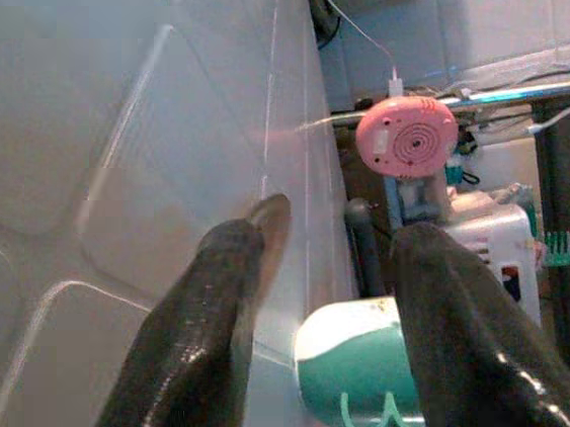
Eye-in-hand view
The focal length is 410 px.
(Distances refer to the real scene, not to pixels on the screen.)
Between the point at (510, 127) and the point at (560, 49), the distance is 21.0 centimetres.
A string stretched from the point at (57, 139) to the point at (457, 91) would measure 66.1 centimetres.
The distance between the lens and the point at (510, 127) is 81.1 centimetres.
From the point at (130, 306) to the point at (457, 97) it is 64.6 centimetres.
Seen from the camera, the point at (560, 49) lies at a depth of 84.3 centimetres.
The camera sees the point at (457, 91) at a depth of 64.0 centimetres.
